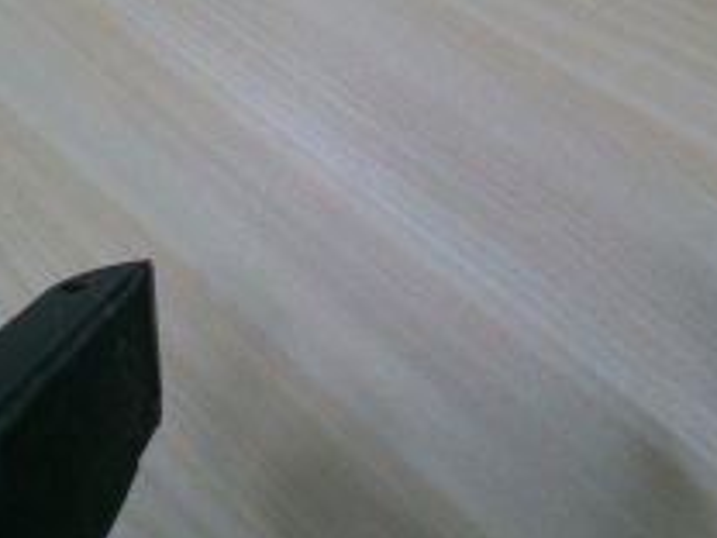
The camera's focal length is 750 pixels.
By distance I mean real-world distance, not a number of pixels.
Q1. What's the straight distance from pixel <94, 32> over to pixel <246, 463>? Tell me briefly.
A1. Roughly 0.101 m in a straight line.

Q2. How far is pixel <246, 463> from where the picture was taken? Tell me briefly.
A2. It's about 0.123 m away.

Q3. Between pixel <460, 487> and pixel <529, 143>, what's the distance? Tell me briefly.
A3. It comes to 0.067 m.

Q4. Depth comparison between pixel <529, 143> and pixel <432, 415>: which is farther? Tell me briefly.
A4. Farther: pixel <529, 143>

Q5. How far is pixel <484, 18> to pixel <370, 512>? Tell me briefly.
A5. Straight line: 0.103 m.

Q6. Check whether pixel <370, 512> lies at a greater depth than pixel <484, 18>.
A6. No.

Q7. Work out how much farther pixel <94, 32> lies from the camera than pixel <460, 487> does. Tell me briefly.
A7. Something like 0.046 m.

